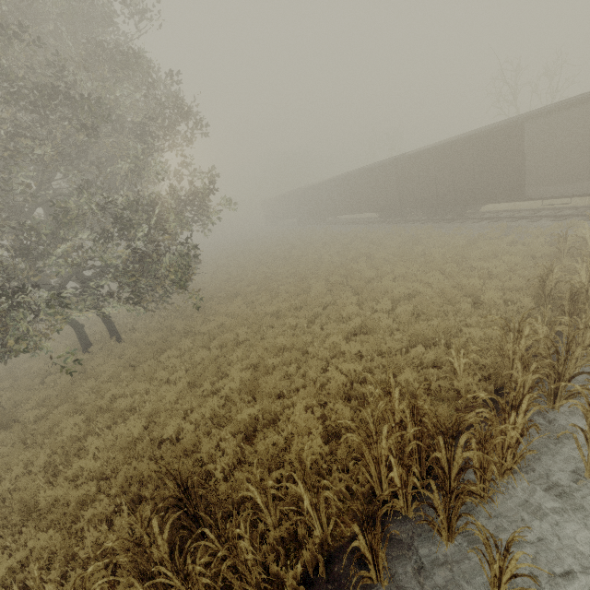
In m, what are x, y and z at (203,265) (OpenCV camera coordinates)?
(-10.05, -3.28, 32.31)

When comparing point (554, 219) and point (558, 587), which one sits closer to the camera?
point (558, 587)

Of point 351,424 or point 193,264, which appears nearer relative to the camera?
point 351,424

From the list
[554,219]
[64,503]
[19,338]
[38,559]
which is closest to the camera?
[38,559]

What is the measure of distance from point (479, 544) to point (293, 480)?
113 inches

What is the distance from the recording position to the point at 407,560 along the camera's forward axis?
13.2ft

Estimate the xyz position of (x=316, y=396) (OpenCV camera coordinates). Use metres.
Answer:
(0.51, 2.39, 6.92)

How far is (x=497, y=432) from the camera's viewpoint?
4027 millimetres

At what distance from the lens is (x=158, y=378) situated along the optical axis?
31.6ft

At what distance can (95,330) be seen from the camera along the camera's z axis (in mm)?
16406

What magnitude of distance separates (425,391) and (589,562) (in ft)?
10.5

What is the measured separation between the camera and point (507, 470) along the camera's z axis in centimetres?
436

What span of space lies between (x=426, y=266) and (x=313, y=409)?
32.4 feet

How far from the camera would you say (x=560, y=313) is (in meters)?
7.31

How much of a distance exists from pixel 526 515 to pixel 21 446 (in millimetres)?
11085

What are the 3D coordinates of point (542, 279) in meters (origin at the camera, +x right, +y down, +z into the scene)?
(6.66, -0.41, 7.94)

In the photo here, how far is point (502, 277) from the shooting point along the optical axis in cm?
1061

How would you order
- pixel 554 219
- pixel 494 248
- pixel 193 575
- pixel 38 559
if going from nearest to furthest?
pixel 193 575 → pixel 38 559 → pixel 494 248 → pixel 554 219

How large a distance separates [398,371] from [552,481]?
3171 mm

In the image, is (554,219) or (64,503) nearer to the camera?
(64,503)

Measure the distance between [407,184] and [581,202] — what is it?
937 cm

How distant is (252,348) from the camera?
10.4m

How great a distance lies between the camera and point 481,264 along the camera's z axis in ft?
38.8
